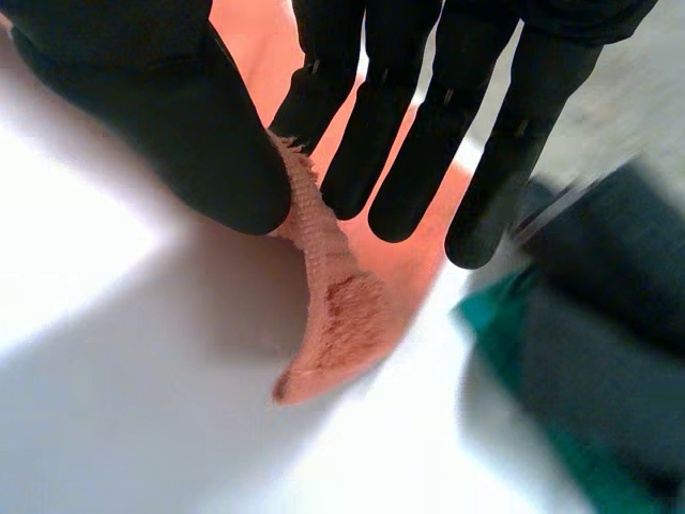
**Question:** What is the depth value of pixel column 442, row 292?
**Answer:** 259 millimetres

